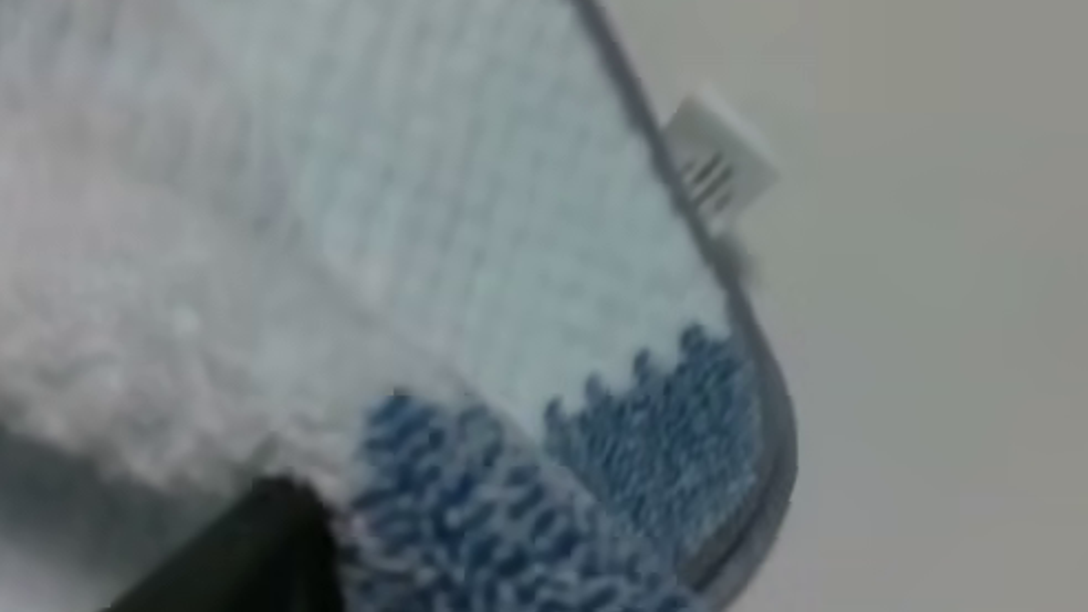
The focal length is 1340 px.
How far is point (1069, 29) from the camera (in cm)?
26.7
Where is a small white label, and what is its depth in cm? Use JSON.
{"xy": [715, 164], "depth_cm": 22.1}
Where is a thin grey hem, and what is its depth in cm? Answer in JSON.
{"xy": [611, 65], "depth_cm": 21.7}
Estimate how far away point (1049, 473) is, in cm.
25.5
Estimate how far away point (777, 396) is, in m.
0.224
